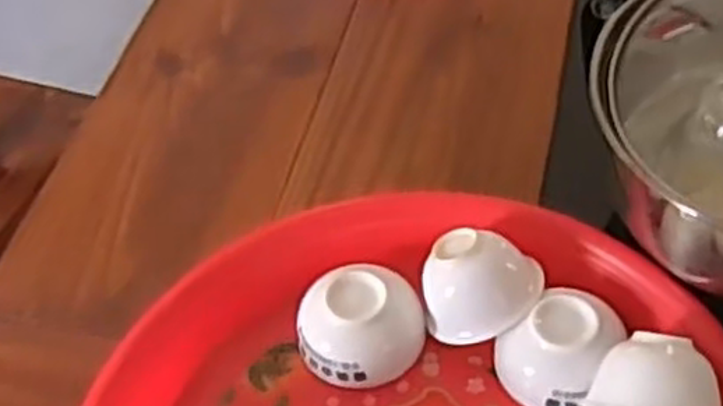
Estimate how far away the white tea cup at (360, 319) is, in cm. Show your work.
Edges: (295, 324), (426, 324)
True size ≈ 5.4 cm
Size in the image = 426 − 295 = 131 px
Focal length ≈ 990 px
Distance = focal length × true size / size in the image = 990 × 5.4 / 131 = 40.8 cm
